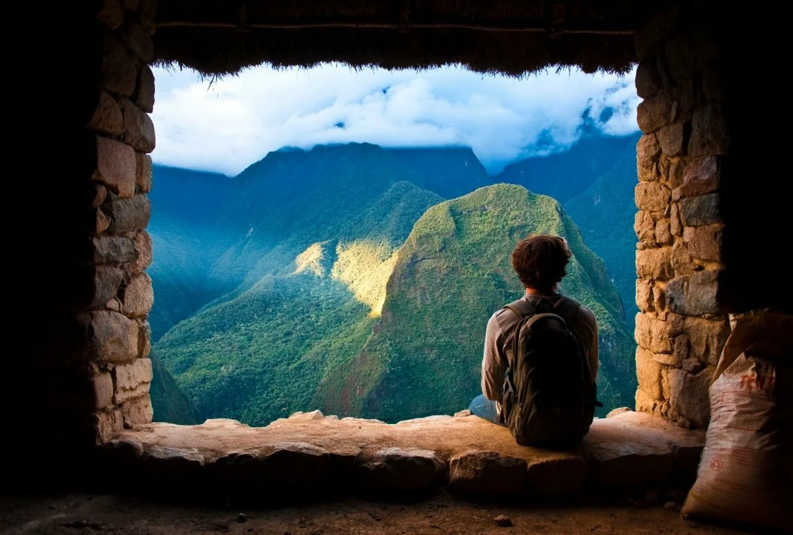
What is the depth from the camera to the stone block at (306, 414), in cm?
443.0
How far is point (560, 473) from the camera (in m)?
2.461
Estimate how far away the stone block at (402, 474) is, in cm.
251.6
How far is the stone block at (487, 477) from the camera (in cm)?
247.3
